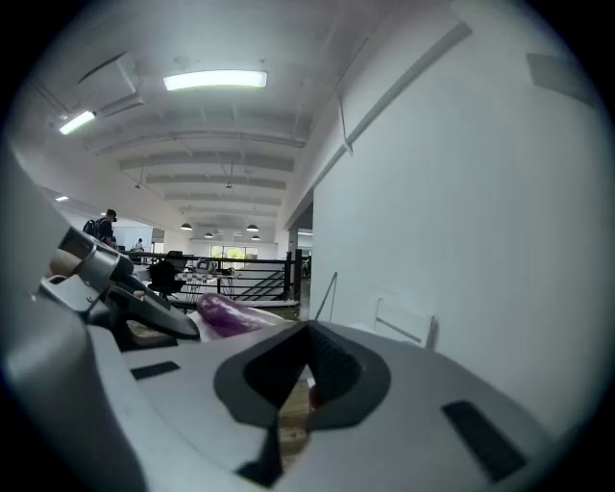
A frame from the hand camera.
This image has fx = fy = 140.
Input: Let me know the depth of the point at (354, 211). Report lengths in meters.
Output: 1.107 meters
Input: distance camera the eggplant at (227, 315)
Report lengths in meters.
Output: 0.161 meters
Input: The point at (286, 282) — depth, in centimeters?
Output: 314.8 centimeters
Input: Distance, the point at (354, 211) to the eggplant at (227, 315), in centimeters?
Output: 111.6 centimeters
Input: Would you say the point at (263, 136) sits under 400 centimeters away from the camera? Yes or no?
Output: yes
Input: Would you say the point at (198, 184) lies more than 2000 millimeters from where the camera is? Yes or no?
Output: yes
